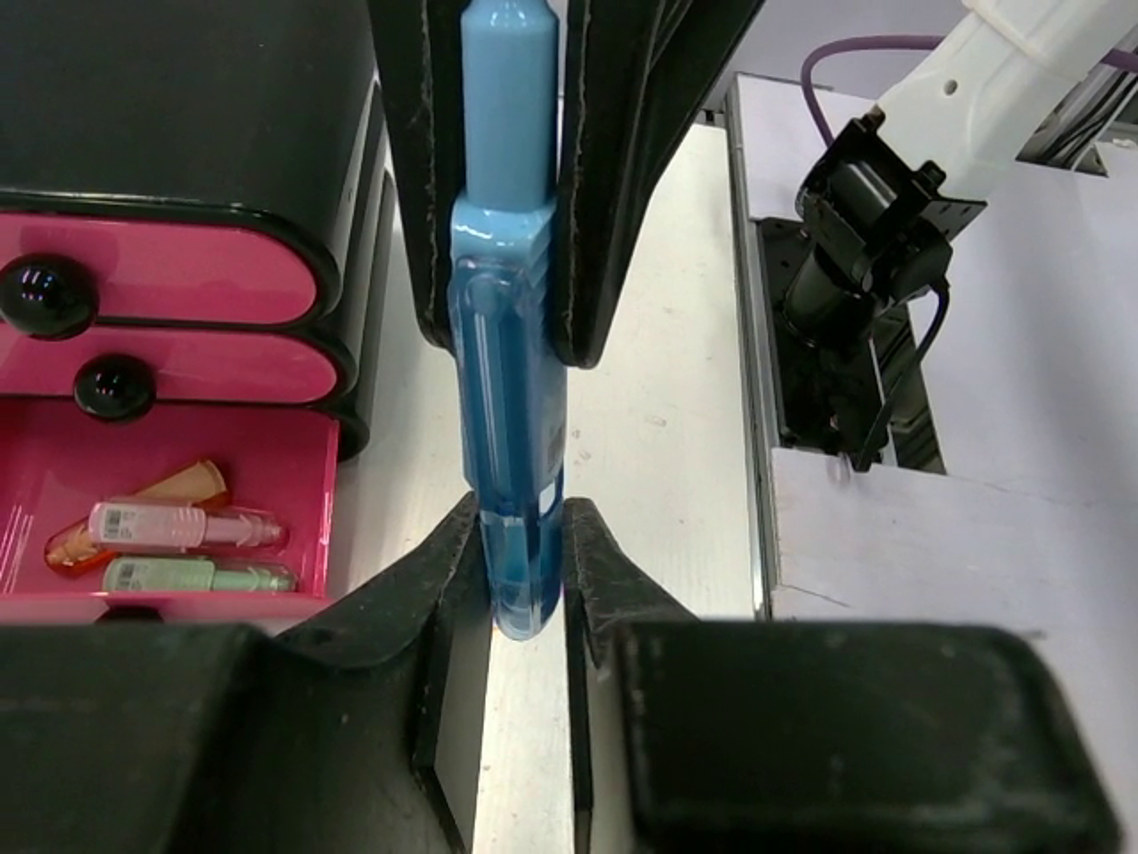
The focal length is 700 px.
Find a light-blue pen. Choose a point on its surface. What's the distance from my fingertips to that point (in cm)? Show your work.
Where the fingertips would meet: pixel (530, 512), depth ≈ 14.9 cm
Light-blue pen: pixel (511, 374), depth ≈ 9.1 cm
Forward = object depth - fingertip depth = 9.1 - 14.9 = -5.8 cm
Right of the fingertips ≈ 0.0 cm
Down from the fingertips ≈ -2.4 cm
Straight-line distance = √(forward² + right² + down²) = √((-5.8)² + 0.0² + (-2.4)²) = 6.3 cm
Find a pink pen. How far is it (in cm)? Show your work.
Pixel: (120, 523)
Edges: (185, 548), (188, 505)
Apparent size = √((188 - 185)² + (548 - 505)²) = 43 px
True size ≈ 2.0 cm
Depth = focal length × true size / apparent size = 700 × 2.0 / 43 = 32.6 cm
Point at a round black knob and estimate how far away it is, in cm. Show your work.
Pixel: (116, 390)
Edges: (114, 354), (114, 420)
Apparent size = 420 - 354 = 66 px
True size ≈ 2.7 cm
Depth = focal length × true size / apparent size = 700 × 2.7 / 66 = 28.6 cm
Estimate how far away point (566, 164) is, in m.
0.081
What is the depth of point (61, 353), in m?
0.289
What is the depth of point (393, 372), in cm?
42.7
